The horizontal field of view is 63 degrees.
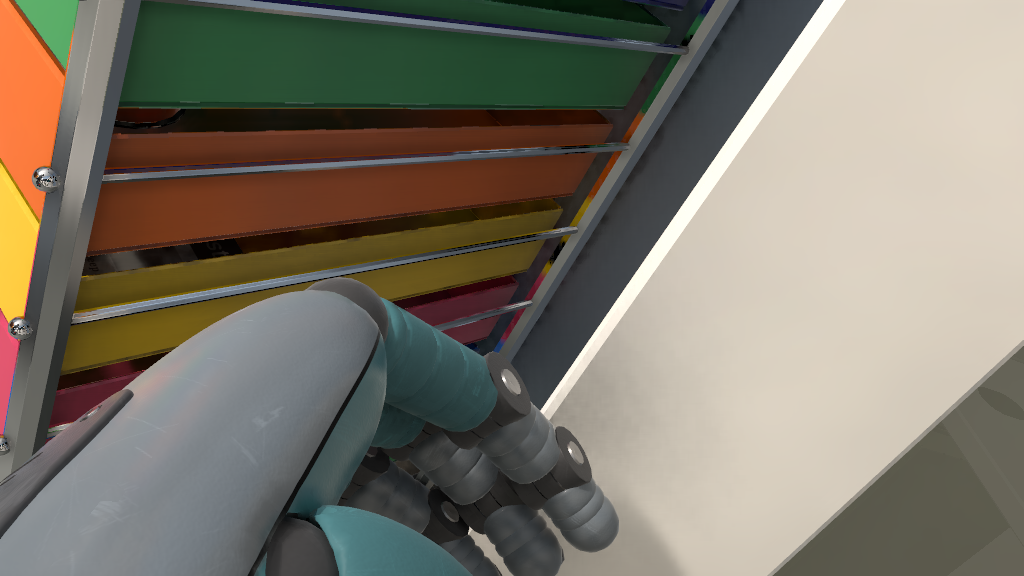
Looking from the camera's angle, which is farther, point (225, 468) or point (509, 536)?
point (509, 536)

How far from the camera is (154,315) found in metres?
0.425

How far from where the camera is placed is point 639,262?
2.167 feet

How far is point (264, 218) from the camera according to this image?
428mm

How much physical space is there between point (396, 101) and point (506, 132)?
103mm

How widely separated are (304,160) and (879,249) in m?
0.282

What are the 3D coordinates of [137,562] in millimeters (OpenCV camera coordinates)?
(-35, 26, 79)

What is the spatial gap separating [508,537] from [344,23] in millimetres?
261

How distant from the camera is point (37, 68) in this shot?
352mm

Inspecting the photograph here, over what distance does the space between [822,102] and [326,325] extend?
0.108 meters

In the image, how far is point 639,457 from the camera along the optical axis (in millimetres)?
219

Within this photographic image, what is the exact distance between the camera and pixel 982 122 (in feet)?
0.523

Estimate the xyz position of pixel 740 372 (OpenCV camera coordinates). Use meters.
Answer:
(0.054, 0.020, 0.199)

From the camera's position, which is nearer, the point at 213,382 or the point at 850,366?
the point at 213,382

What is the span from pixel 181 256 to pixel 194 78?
0.563 feet

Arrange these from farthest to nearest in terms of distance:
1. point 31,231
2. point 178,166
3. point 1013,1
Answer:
point 31,231 → point 178,166 → point 1013,1

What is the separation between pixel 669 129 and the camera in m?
0.625

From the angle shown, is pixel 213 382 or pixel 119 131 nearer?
pixel 213 382

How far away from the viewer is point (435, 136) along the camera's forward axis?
0.475m

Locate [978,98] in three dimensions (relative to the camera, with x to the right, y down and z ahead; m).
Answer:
(0.088, -0.036, 0.158)

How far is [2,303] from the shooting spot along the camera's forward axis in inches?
16.70

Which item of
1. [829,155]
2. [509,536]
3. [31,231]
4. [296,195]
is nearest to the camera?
[829,155]

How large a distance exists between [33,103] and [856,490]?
354mm
